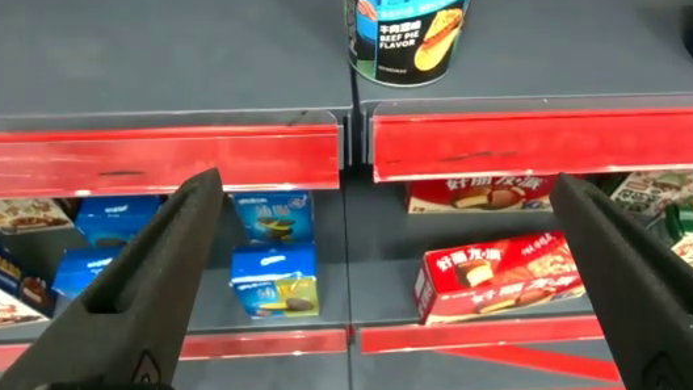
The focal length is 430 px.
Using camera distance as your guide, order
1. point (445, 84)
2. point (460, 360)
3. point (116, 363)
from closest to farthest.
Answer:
point (116, 363)
point (445, 84)
point (460, 360)

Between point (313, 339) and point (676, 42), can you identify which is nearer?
point (676, 42)

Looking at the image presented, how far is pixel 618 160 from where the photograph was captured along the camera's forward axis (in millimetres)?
251

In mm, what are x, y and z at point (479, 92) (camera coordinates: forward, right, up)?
(238, 75, 57)

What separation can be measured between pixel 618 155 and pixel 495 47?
98 mm

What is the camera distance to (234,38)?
0.276m

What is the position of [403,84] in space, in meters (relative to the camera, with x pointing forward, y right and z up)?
(0.241, 0.032, 0.062)

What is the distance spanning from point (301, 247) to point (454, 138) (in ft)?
0.882

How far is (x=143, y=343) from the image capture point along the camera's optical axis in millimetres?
78

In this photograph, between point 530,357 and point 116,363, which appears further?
point 530,357

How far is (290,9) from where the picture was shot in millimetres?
292

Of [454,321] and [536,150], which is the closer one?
[536,150]

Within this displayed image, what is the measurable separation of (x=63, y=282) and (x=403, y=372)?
1.680 ft

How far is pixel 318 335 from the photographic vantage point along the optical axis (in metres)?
0.528

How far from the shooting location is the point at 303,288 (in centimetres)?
46.8

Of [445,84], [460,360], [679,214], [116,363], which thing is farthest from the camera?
[460,360]

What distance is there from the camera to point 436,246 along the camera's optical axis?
1.888 ft

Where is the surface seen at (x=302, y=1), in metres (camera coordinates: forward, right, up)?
(0.296, -0.030, 0.133)

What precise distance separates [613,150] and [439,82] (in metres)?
0.111

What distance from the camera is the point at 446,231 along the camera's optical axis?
1.921 ft

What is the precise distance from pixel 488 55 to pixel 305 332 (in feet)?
1.303

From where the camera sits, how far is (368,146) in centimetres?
24.5
